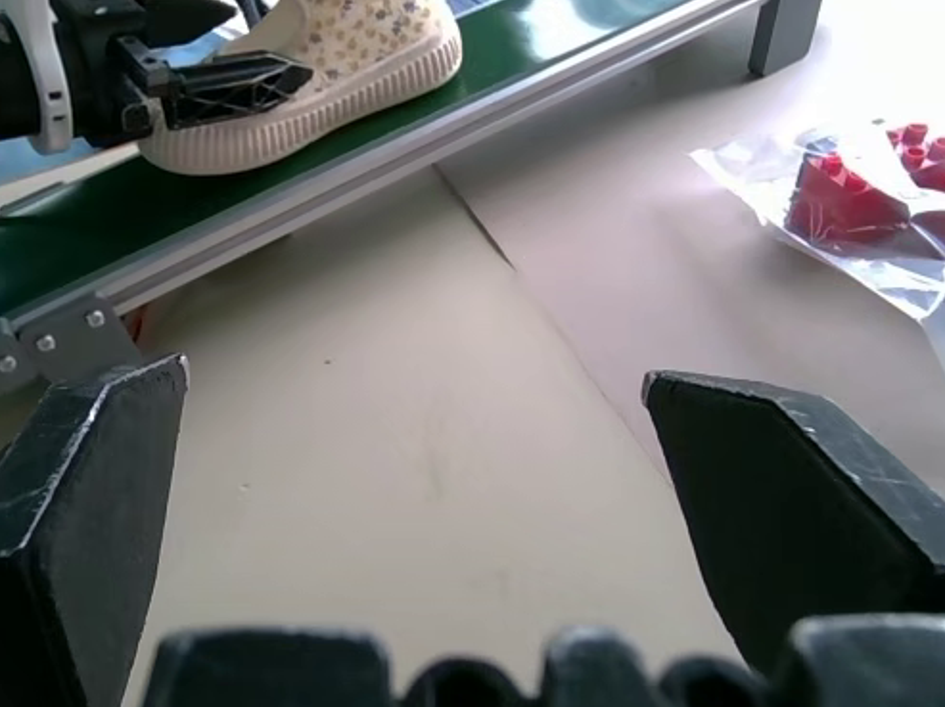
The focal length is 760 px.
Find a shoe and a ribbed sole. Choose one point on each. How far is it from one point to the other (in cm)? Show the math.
Shoe: at (367, 22), depth ≈ 35.0 cm
Ribbed sole: at (240, 146), depth ≈ 34.0 cm
Gap across the image ≈ 8.3 cm
Depth gap = 35.0 − 34.0 = 1.0 cm
Total distance = √(gap across the image² + depth gap²) = √(8.3² + 1.0²) = 8.4 cm
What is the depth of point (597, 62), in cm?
39.1
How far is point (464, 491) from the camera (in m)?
0.288
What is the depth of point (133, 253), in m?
0.330
